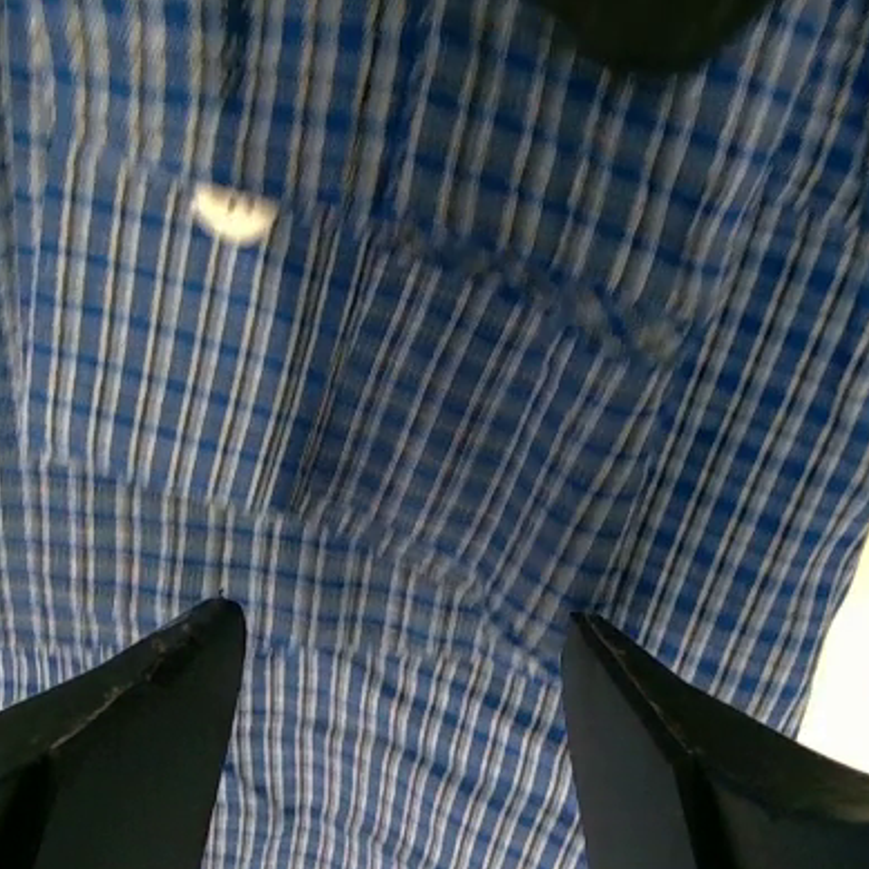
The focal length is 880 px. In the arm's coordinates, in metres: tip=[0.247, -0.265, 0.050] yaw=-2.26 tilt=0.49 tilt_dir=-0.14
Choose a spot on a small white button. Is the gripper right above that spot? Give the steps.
Small white button: pixel (235, 213)
Where the gripper would land: (432, 570)
Gap right in the picture: about -0.028 m
Gap up in the picture: about 0.065 m
Picture right, in the arm's axes = (cos(yaw), sin(yaw)) = (cos(-2.26), sin(-2.26)) = (-0.636, -0.772)
Picture up, in the arm's axes = (-sin(yaw), cos(yaw)) = (0.772, -0.636)
Move = gap right * picture right + gap up * picture up = -0.028 * (-0.636, -0.772) + 0.065 * (0.772, -0.636) = (0.068, -0.020) m
Goal = tip + move = (0.247, -0.265) + (0.068, -0.020) = (0.315, -0.285) m
Distance to move = sqrt(0.068^2 + (-0.020)^2) = 0.071 m
Lined up (within 0.02 m)? 0.071 >= 0.02, so no
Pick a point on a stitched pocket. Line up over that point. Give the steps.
Stitched pocket: pixel (479, 365)
Where the gripper would land: (432, 570)
Gap right in the picture: about 0.009 m
Gap up in the picture: about 0.042 m
Picture right, in the arm's axes = (cos(yaw), sin(yaw)) = (cos(-2.26), sin(-2.26)) = (-0.636, -0.772)
Picture up, in the arm's axes = (-sin(yaw), cos(yaw)) = (0.772, -0.636)
Move = gap right * picture right + gap up * picture up = 0.009 * (-0.636, -0.772) + 0.042 * (0.772, -0.636) = (0.027, -0.034) m
Goal = tip + move = (0.247, -0.265) + (0.027, -0.034) = (0.274, -0.299) m
Distance to move = sqrt(0.027^2 + (-0.034)^2) = 0.043 m
Already lined up (within 0.02 m)? 0.043 >= 0.02, so no
